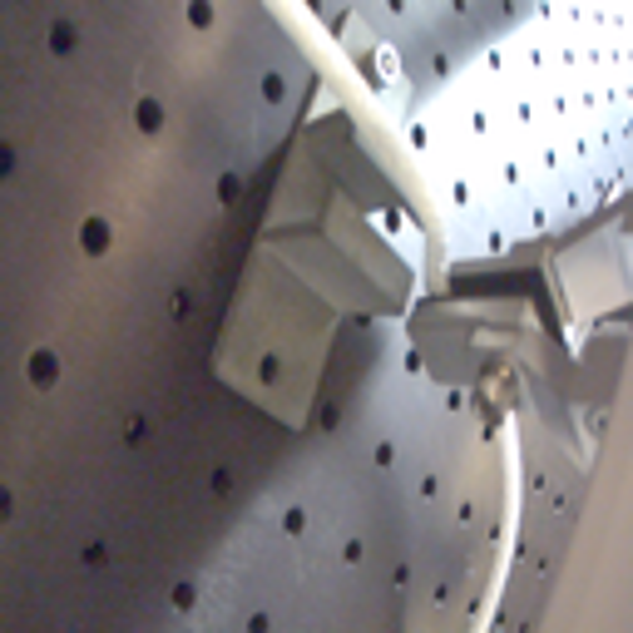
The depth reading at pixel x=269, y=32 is 0.129 m.
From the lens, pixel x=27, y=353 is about 0.098 m away.
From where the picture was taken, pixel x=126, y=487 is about 0.112 m away.
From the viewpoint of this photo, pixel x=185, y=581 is 0.121 m away.
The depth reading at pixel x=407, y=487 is 0.166 m.
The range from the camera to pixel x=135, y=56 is 0.108 m.
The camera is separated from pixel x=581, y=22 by 0.235 m.
